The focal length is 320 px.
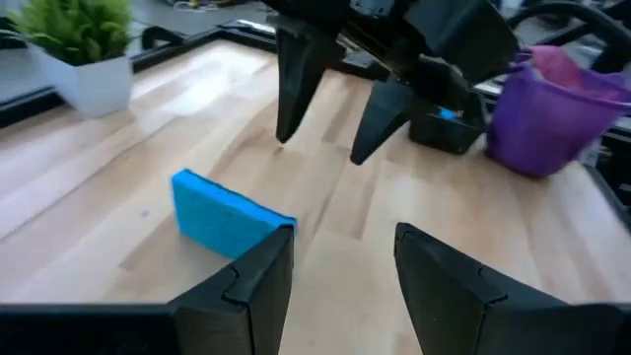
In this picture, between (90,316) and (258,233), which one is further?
(258,233)

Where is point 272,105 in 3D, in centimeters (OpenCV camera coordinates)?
(-7.1, -11.7, 49.7)

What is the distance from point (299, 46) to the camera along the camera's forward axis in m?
0.198

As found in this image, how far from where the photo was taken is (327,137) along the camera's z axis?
45.1 centimetres

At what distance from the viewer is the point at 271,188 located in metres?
0.347

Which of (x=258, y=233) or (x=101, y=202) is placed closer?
(x=258, y=233)

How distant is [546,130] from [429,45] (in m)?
0.326

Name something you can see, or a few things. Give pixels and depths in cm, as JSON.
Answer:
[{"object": "standing sponge", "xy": [225, 219], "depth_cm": 24.0}]

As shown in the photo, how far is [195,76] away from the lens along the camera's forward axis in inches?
20.90

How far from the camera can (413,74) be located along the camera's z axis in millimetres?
246

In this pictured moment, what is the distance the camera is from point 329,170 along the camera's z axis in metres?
0.391

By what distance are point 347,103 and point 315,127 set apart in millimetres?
115

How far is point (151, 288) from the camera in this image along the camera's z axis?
9.36 inches

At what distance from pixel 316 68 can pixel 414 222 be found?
0.215m

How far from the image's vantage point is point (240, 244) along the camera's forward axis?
0.249 meters

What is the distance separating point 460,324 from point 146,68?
0.588 m

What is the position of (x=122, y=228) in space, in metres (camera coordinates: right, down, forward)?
(-0.169, 0.041, 0.274)

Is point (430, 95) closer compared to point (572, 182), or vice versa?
point (430, 95)
